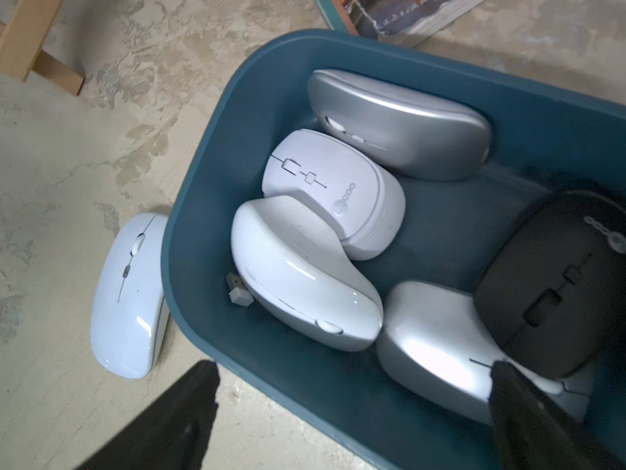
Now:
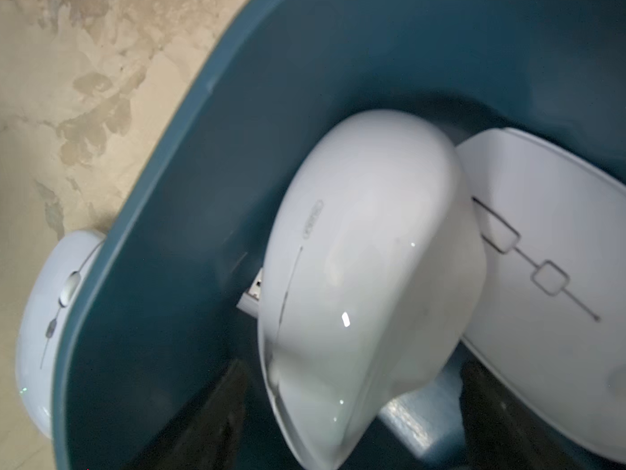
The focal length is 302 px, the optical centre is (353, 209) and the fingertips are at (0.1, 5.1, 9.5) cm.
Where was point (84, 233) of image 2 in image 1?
[143, 213]
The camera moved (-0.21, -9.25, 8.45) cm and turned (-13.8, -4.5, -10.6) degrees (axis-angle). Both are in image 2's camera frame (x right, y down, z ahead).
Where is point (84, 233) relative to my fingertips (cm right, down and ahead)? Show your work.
Same point in image 1: (143, 213)
Lens distortion: small
Corrected for the turn = (143, 213) rotated by (13.8, 4.5, 10.6) degrees = (178, 104)
Disparity in y = 104 - 233 = -129 px
Pixels from centre = 104 - 209 = -105 px
Depth = (focal length · move down - pixels from centre · move ahead) / disparity = (302 · (-9.25) - (-105) · 8.45) / (-129) = (-2793.5 - (-887.25)) / (-129) = -1906.25 / (-129) = 14.8 cm
Right of the camera = (x - centre x) · depth / focal length = (84 - 353) · 14.8 / 302 = -13.2 cm
Down from the camera = (y - centre y) · depth / focal length = (233 - 209) · 14.8 / 302 = 1.2 cm
From the fingertips = (right, down, depth) - fingertips = (-13.2, 1.2, 14.8) - (0.1, 5.1, 9.5) = (-13.3, -3.9, 5.3) cm
Would closing now pinch that exact spot? no
